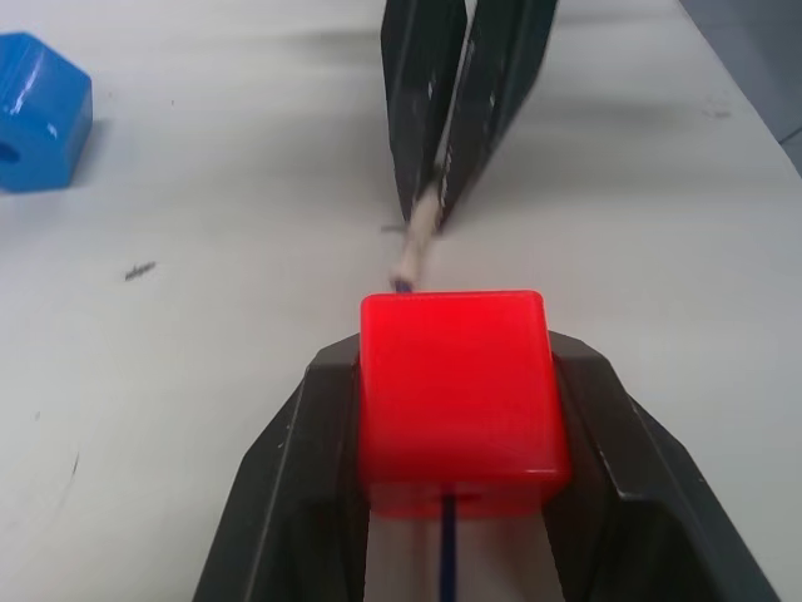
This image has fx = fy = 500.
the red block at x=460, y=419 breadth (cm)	2.8
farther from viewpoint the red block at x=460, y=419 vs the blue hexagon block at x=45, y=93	blue hexagon block
